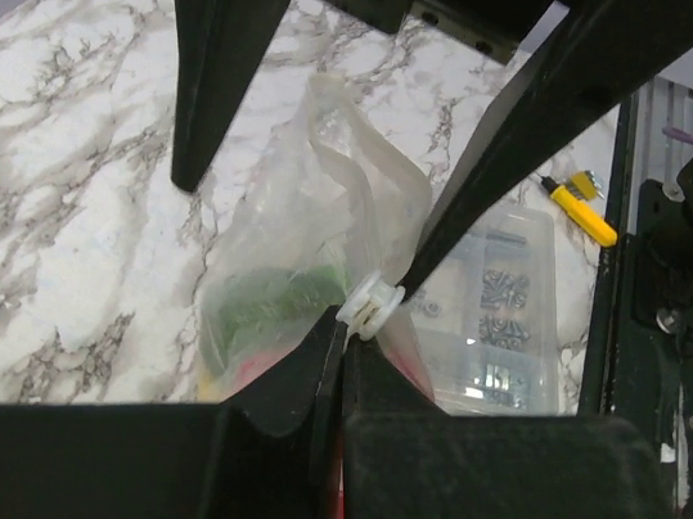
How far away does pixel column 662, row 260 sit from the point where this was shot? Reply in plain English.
It's about 0.507 metres away.
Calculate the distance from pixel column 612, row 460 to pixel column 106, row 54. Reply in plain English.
My estimate is 0.658 metres.
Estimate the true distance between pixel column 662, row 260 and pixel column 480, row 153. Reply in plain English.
That's roughly 0.480 metres.
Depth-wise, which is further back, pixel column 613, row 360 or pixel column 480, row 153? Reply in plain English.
Pixel column 613, row 360 is farther.
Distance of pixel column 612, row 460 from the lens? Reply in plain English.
I'd say 0.031 metres.
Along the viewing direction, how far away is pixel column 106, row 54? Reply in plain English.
Depth: 0.572 metres.
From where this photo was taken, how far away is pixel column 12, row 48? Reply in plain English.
Around 0.558 metres.
